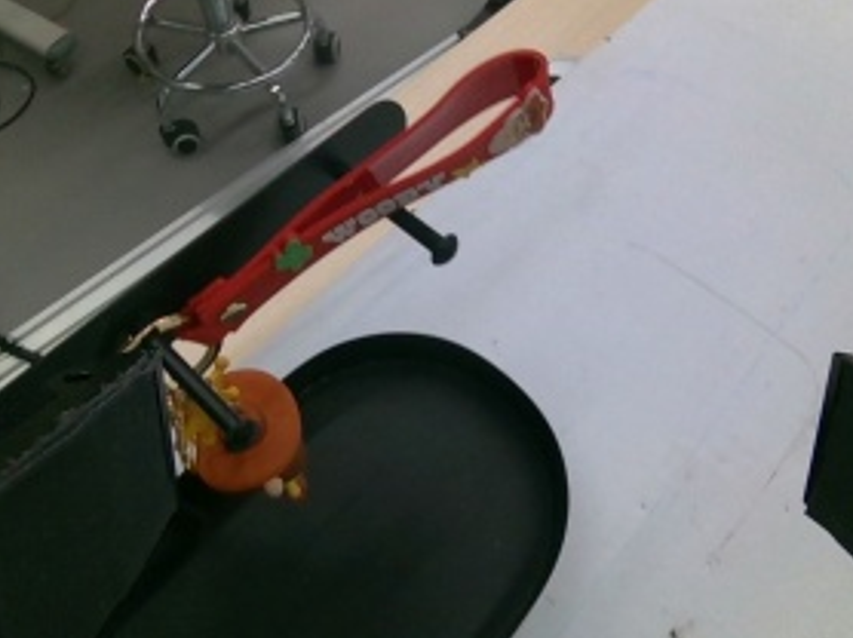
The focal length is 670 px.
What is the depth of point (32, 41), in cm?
128.6
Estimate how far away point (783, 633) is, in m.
0.30
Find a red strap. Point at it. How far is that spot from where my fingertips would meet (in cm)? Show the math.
Where the fingertips would meet: at (480, 384), depth ≈ 11.4 cm
Red strap: at (366, 194), depth ≈ 16.0 cm
Ahead = object depth - fingertip depth = 16.0 - 11.4 = 4.6 cm
Right of the fingertips ≈ -2.3 cm
Down from the fingertips ≈ -4.2 cm
Straight-line distance = sqrt(ahead^2 + right^2 + down^2) = sqrt(4.6^2 + (-2.3)^2 + (-4.2)^2) = 6.6 cm
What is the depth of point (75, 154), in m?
1.23
